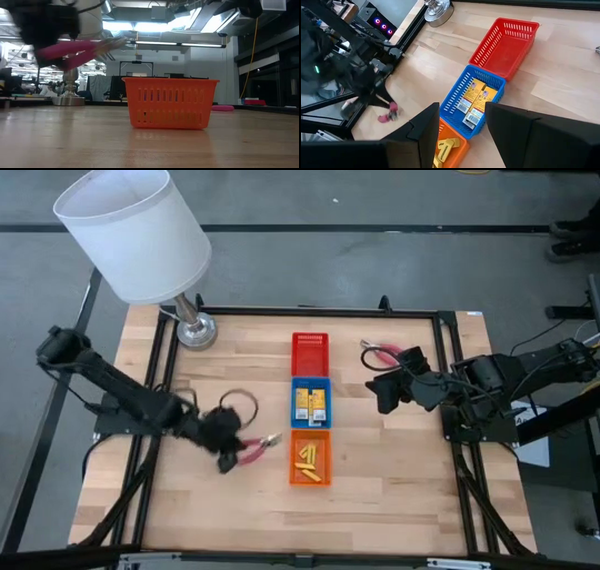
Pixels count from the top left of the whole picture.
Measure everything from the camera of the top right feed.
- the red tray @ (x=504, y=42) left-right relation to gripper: right
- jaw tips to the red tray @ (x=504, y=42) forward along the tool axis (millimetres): 354
